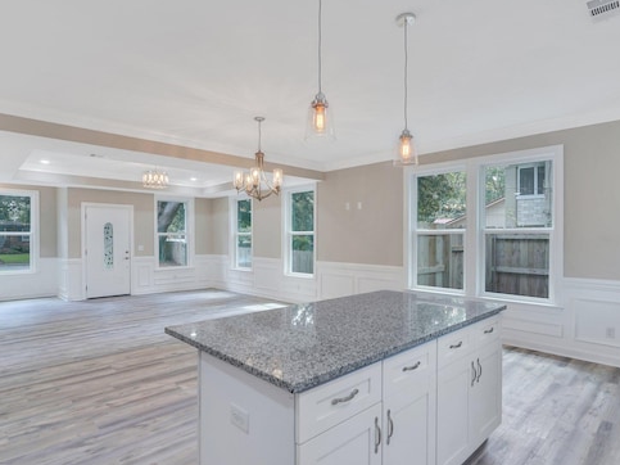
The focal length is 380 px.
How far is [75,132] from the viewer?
4.04 m

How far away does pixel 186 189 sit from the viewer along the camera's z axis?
349 inches

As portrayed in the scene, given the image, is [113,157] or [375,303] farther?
[113,157]

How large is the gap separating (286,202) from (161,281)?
12.1 ft

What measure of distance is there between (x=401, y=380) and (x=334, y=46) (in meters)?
2.15

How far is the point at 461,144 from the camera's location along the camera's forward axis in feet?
16.3

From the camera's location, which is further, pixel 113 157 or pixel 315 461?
pixel 113 157

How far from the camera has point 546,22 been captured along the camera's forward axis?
2312mm

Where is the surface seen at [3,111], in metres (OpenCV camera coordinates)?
(-2.95, -1.16, 3.61)

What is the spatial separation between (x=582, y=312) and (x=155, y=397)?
14.3 feet

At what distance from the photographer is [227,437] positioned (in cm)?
149

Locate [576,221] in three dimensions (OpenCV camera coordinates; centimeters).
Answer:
(289, -12, 409)

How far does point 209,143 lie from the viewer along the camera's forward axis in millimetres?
5138

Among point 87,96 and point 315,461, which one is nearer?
point 315,461

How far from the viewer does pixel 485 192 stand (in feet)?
16.0

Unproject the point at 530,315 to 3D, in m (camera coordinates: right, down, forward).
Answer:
(2.58, 0.97, 4.39)

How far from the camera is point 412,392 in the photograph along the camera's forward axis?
1683 millimetres

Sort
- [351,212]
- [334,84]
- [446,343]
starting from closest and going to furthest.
[446,343] → [334,84] → [351,212]

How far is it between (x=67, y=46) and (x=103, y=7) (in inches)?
26.5

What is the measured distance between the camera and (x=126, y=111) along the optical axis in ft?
12.7

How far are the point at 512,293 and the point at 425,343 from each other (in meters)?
3.51

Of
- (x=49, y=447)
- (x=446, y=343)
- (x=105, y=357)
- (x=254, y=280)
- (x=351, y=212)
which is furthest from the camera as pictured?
(x=254, y=280)

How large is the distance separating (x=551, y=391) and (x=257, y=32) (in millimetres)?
3676
